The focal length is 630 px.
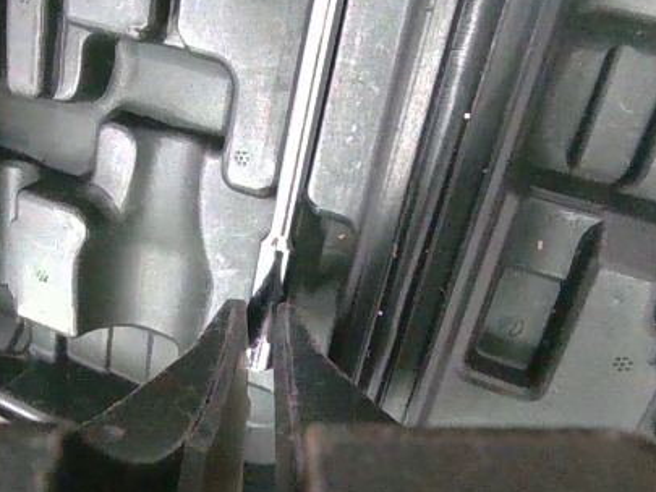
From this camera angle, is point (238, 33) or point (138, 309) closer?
point (238, 33)

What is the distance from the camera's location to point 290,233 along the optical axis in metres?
0.13

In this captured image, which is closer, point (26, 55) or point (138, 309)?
point (26, 55)

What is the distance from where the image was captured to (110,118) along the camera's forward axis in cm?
14.8

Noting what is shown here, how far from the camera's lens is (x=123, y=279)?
0.541 ft

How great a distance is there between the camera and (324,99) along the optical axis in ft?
0.40

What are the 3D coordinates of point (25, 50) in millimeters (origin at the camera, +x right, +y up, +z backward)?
(-70, 45, -140)

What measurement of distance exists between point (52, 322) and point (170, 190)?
0.170 feet

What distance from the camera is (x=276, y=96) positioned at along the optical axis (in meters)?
0.13

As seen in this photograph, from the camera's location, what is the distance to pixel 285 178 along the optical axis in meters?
0.13

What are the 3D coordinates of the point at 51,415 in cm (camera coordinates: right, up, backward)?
(-8.0, -4.9, -17.7)

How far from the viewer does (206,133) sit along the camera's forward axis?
0.478 feet

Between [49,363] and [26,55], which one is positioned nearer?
[26,55]

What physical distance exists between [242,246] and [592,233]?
7.3 cm

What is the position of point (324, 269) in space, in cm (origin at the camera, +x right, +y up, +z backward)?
(-0.1, -0.5, -13.9)

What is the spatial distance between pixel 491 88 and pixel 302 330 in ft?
0.19

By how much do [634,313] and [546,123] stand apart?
0.135 feet

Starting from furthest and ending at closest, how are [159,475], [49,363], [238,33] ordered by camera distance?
[49,363], [238,33], [159,475]

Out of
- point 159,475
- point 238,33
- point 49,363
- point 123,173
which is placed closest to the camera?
point 159,475

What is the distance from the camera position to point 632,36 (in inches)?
4.71

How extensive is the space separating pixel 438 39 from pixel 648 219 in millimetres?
56

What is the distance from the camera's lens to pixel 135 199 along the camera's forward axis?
15.3 centimetres

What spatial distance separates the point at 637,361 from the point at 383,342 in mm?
50
